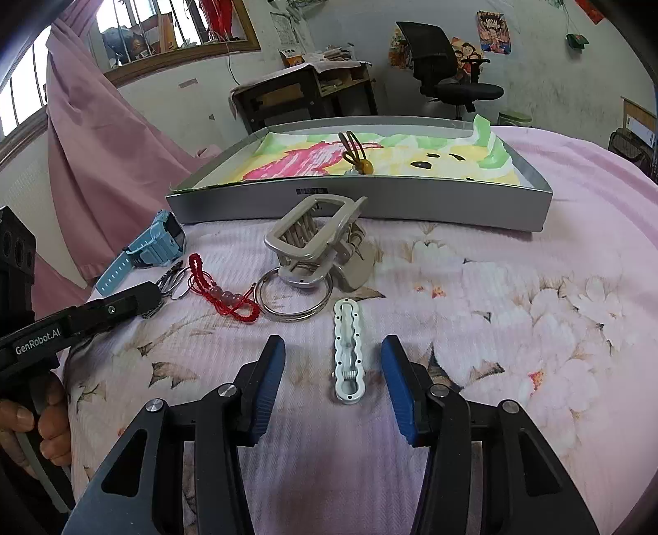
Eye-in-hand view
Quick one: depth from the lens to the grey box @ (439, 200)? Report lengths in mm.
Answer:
155 millimeters, roughly.
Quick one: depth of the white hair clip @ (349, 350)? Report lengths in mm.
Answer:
114 millimeters, roughly.
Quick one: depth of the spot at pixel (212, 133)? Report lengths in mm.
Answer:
827 millimeters, roughly.
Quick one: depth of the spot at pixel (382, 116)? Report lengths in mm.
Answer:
339 millimeters, roughly.
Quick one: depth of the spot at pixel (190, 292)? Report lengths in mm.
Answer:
151 millimeters, roughly.
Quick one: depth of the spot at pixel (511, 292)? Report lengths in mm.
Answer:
119 millimeters, roughly.
